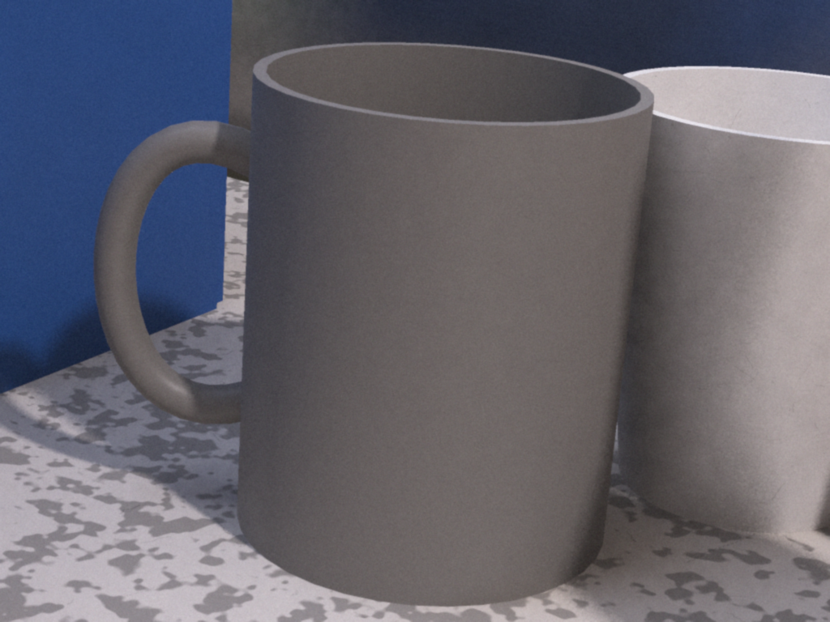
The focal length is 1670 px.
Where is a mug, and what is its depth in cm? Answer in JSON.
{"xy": [413, 312], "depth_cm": 35.1}
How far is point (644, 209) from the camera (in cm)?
40.4
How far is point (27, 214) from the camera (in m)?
0.465
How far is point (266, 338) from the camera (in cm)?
37.5
